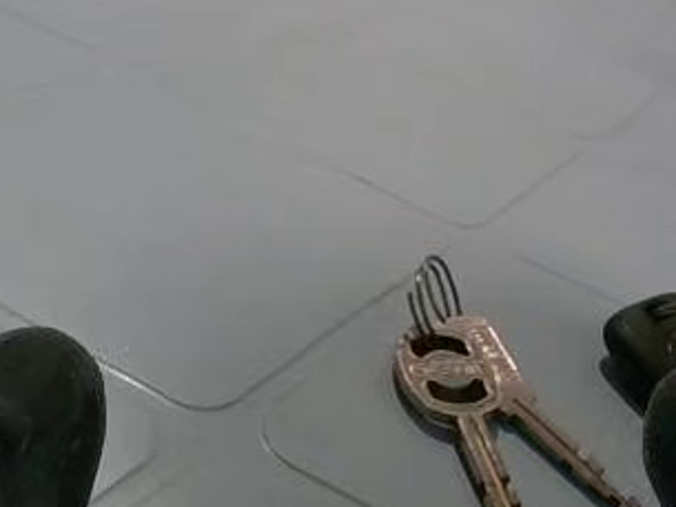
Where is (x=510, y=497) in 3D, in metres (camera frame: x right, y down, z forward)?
(0.032, 0.046, 0.166)

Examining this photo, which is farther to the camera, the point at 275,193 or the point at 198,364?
the point at 275,193

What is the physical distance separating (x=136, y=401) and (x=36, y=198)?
0.067 metres

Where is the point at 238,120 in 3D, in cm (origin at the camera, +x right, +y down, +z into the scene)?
(-3.0, -4.0, 27.3)

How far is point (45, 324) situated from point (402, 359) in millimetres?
73

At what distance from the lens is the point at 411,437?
0.577 feet

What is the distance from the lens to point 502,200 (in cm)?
28.6

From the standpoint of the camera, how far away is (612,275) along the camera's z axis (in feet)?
0.873

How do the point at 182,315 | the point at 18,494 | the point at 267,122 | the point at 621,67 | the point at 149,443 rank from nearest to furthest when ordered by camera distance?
the point at 18,494 < the point at 149,443 < the point at 182,315 < the point at 267,122 < the point at 621,67

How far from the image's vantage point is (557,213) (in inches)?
11.48

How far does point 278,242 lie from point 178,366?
0.189ft

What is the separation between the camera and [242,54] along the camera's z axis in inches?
12.60

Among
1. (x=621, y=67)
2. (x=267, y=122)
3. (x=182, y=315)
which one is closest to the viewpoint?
(x=182, y=315)

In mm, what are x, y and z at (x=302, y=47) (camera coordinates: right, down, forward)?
(-14, -77, 344)

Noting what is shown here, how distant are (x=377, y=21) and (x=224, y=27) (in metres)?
0.094

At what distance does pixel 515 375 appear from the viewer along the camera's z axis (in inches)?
7.72

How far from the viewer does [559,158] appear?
0.335 metres

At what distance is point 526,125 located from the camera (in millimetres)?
354

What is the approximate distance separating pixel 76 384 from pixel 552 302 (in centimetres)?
17.2

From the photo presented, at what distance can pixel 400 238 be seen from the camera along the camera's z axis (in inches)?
9.58

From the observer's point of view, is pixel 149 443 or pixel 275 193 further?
pixel 275 193

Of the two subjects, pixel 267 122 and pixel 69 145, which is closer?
pixel 69 145

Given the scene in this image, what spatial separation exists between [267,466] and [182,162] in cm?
10.7
